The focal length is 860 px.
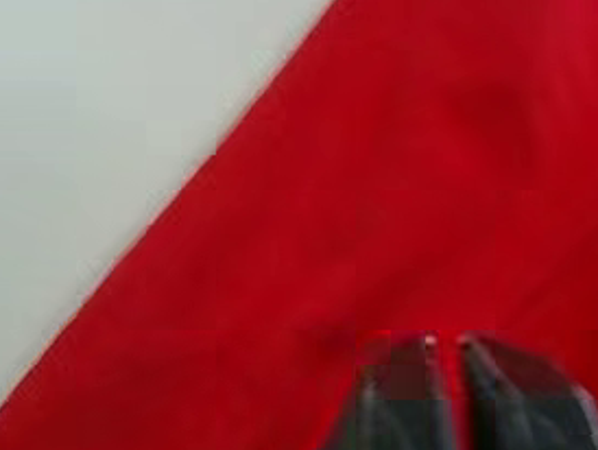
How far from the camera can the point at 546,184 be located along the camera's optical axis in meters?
0.14

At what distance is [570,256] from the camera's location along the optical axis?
0.421ft

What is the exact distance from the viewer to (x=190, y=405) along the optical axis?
117 mm

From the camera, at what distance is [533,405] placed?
0.07 meters

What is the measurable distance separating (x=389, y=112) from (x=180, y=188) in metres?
0.04

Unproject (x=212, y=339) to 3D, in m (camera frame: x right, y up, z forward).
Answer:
(-0.012, -0.016, 0.123)

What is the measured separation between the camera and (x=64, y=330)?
12.6 cm

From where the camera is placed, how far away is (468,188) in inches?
5.38

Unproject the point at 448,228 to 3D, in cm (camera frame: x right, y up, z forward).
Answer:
(2.3, -0.1, 13.2)

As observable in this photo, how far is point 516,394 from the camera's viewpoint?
74 millimetres

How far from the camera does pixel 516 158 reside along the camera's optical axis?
0.14 meters

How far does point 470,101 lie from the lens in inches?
5.79

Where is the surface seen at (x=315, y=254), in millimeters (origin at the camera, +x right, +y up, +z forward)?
(3, -5, 130)
